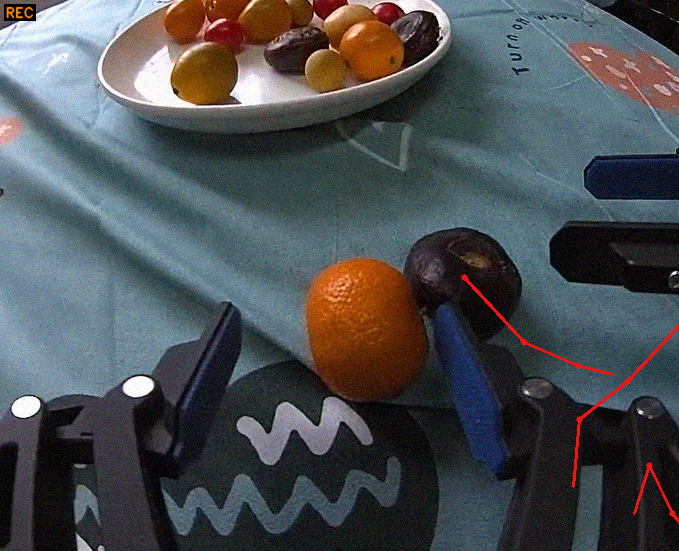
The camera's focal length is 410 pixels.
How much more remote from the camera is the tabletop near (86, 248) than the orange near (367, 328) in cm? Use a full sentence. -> Along the optical axis, the tabletop near (86, 248) is offset behind the orange near (367, 328) by 5.8 centimetres.
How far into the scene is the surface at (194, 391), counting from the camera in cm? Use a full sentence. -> Seen from the camera, the surface at (194, 391) lies at a depth of 8.0 centimetres.
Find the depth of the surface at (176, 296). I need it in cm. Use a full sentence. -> The image puts the surface at (176, 296) at a depth of 15.7 centimetres.
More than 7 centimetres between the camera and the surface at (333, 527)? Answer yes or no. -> Yes.
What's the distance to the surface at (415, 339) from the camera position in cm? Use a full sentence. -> The distance between the lens and the surface at (415, 339) is 11.5 centimetres.
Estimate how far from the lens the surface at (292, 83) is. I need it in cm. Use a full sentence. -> The surface at (292, 83) appears at a camera distance of 23.5 centimetres.
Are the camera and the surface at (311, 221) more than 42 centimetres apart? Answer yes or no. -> No.
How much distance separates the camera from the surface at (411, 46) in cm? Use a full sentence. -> Relative to the camera, the surface at (411, 46) sits at a depth of 22.2 centimetres.
